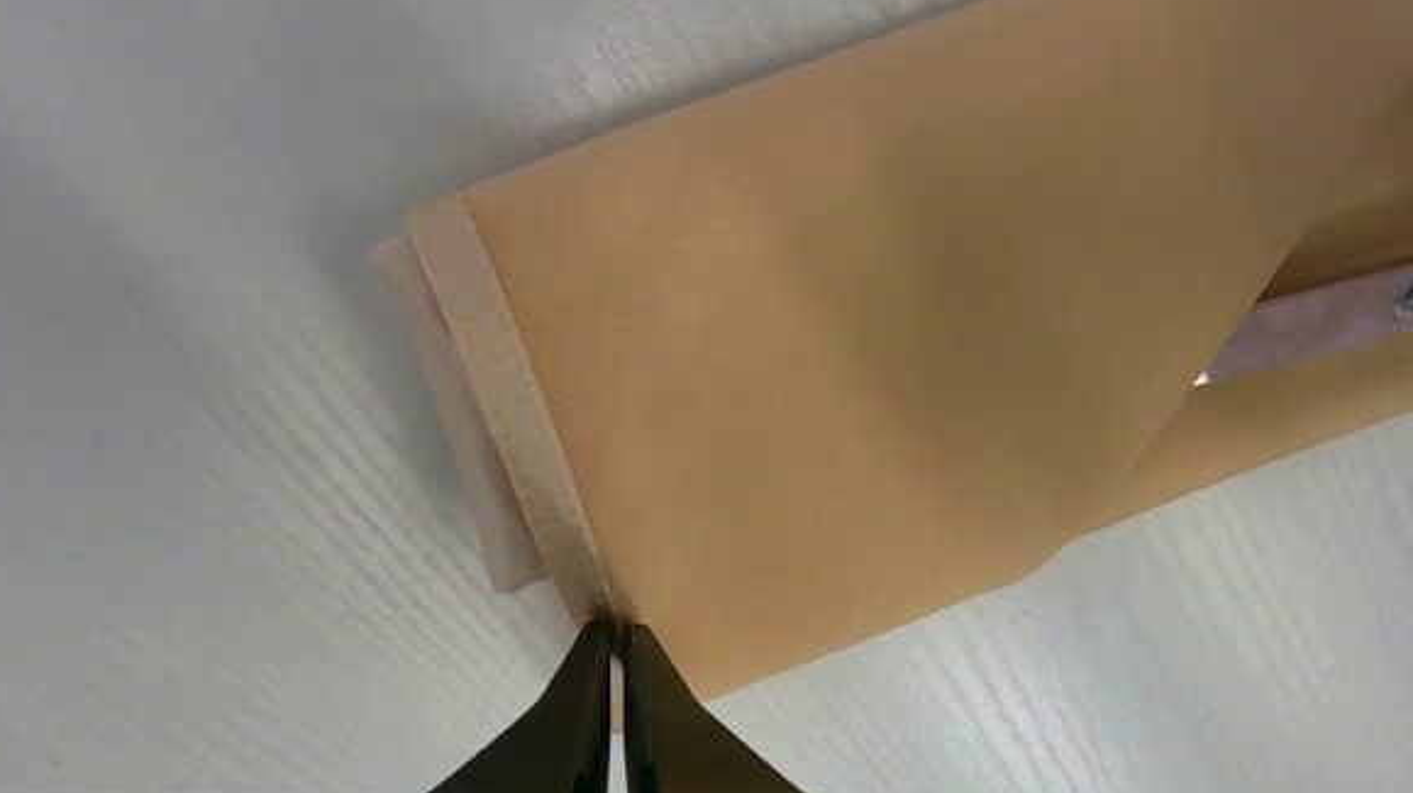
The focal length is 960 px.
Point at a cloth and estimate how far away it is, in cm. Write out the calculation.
Pixel: (818, 345)
Endpoints: (873, 42), (1058, 549)
Size in the image = sqrt((1058 - 873)^2 + (549 - 42)^2) = 540 px
Physical size ≈ 9.0 cm
Depth = focal length * physical size / size in the image = 960 * 9.0 / 540 = 16.0 cm
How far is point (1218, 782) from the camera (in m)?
0.22
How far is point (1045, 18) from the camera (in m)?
0.14
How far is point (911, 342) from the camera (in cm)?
15.0
